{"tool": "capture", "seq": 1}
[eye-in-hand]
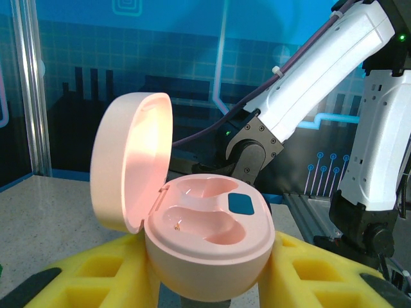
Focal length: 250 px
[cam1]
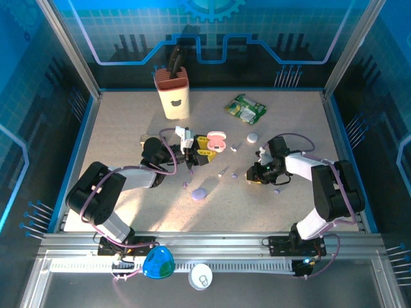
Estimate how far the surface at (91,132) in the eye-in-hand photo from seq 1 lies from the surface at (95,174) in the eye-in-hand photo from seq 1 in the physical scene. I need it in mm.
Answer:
In the real scene, the surface at (95,174) in the eye-in-hand photo from seq 1 and the surface at (91,132) in the eye-in-hand photo from seq 1 are separated by 729 mm, point to point.
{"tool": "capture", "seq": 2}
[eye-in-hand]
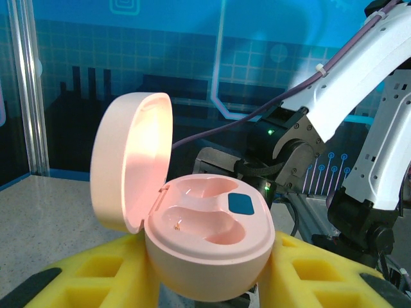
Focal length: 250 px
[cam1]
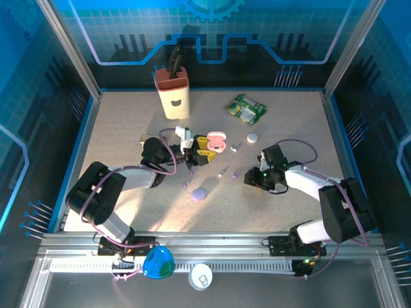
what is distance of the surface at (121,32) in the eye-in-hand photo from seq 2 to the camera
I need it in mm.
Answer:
The z-distance from the camera to the surface at (121,32) in the eye-in-hand photo from seq 2 is 636 mm.
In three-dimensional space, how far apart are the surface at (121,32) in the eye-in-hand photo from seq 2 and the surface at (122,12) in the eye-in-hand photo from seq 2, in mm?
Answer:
Taking depth into account, the surface at (121,32) in the eye-in-hand photo from seq 2 and the surface at (122,12) in the eye-in-hand photo from seq 2 are 48 mm apart.
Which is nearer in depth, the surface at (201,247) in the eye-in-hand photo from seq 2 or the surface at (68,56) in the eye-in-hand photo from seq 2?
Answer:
Looking at the surface at (201,247) in the eye-in-hand photo from seq 2 and the surface at (68,56) in the eye-in-hand photo from seq 2, the camera sits closer to the surface at (201,247) in the eye-in-hand photo from seq 2.
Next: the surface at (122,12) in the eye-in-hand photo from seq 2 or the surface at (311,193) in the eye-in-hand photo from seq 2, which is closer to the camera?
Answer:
Between the surface at (122,12) in the eye-in-hand photo from seq 2 and the surface at (311,193) in the eye-in-hand photo from seq 2, the one that comes first in depth is the surface at (122,12) in the eye-in-hand photo from seq 2.
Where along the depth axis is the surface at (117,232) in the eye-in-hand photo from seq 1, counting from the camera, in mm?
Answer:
The camera is separated from the surface at (117,232) in the eye-in-hand photo from seq 1 by 487 mm.
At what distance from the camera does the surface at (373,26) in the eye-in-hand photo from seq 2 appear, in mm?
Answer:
The distance from the camera to the surface at (373,26) in the eye-in-hand photo from seq 2 is 298 mm.
